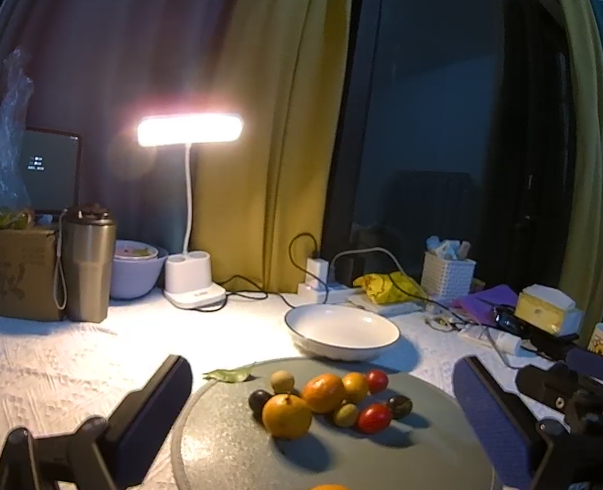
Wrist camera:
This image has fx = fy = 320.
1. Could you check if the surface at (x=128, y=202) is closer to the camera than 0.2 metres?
no
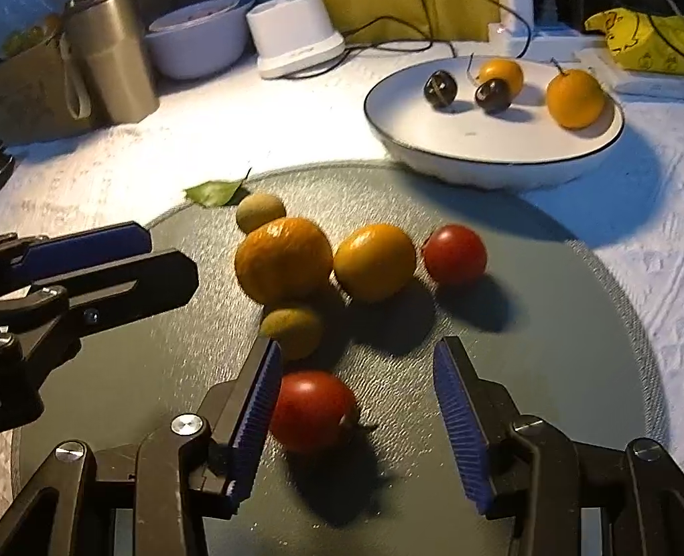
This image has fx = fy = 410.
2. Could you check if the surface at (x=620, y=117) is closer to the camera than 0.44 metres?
yes
